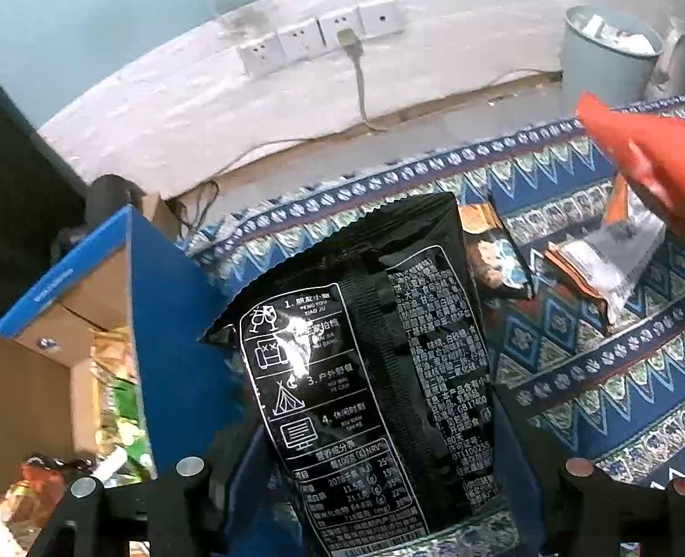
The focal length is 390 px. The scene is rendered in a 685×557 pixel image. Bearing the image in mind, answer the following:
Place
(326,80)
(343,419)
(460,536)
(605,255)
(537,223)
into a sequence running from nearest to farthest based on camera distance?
(343,419) → (460,536) → (605,255) → (537,223) → (326,80)

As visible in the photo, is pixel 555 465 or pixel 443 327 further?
pixel 443 327

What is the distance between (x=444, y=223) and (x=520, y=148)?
0.26 meters

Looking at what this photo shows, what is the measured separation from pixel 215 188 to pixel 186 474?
0.96 metres

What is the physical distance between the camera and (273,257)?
1.024 feet

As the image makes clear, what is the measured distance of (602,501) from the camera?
0.182ft

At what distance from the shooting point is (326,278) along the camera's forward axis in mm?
106

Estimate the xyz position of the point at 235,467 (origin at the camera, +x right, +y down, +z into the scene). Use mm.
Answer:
(-25, 42, 78)

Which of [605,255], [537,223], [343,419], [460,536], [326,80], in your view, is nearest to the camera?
[343,419]

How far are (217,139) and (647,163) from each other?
2.918 feet

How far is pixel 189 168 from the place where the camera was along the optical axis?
885mm

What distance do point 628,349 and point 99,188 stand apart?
1002 mm

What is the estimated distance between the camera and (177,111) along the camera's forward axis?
0.75m

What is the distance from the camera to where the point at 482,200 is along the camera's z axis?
30.7cm

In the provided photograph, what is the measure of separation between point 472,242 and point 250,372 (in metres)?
0.21

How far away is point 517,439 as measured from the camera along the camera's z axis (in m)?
0.08

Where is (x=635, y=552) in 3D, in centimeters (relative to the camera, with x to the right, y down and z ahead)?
(17.5, 17.0, 14.2)

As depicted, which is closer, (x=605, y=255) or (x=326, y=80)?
(x=605, y=255)

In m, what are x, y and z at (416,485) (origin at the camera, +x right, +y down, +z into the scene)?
(0.019, 0.057, 0.094)

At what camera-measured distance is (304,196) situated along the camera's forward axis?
0.33 metres

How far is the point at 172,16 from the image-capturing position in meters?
0.56

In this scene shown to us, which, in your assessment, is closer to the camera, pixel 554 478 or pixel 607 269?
pixel 554 478

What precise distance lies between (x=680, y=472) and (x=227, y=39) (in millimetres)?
899
